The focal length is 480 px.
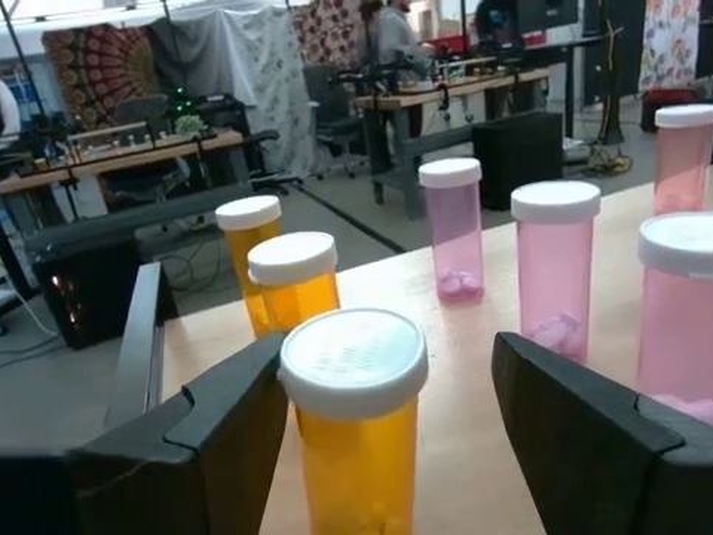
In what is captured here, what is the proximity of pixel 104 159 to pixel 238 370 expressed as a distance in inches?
106.42

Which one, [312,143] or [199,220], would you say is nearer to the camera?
[199,220]

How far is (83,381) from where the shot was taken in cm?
209.8

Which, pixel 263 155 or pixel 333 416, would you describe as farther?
pixel 263 155

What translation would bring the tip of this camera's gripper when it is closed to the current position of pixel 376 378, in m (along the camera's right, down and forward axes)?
(-0.007, -0.001, -0.028)

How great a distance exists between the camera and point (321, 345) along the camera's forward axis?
9.0 cm

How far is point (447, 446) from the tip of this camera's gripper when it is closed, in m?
0.045

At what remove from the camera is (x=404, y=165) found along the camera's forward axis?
3.363 metres

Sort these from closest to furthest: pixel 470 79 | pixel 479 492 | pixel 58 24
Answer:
pixel 479 492, pixel 470 79, pixel 58 24

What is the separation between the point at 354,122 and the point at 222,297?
2.182 metres

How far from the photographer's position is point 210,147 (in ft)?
8.365

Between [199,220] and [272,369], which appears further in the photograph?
[199,220]

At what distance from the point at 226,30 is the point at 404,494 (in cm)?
455.3

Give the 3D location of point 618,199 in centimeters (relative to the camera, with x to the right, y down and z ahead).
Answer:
(16.4, -4.2, 29.9)

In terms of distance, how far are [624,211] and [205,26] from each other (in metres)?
4.567

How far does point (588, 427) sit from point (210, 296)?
2.555m

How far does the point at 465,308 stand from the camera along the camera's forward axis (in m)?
0.207

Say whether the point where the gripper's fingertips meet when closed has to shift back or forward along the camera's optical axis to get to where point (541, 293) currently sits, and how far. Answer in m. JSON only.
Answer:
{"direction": "forward", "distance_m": 0.046}

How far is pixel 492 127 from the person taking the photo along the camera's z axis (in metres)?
3.144

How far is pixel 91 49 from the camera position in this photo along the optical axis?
375.6cm

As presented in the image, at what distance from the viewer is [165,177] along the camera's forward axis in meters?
3.032

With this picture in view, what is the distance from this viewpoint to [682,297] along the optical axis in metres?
0.108

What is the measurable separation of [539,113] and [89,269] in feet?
9.516

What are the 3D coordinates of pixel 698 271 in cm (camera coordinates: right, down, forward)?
(7.4, 0.1, 10.2)

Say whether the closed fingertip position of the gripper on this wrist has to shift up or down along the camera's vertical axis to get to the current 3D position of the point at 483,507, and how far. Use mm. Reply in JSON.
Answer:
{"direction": "down", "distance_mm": 39}

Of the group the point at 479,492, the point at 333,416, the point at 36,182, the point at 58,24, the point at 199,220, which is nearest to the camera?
the point at 333,416

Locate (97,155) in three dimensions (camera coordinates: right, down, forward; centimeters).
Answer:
(-133.7, -57.9, 247.4)
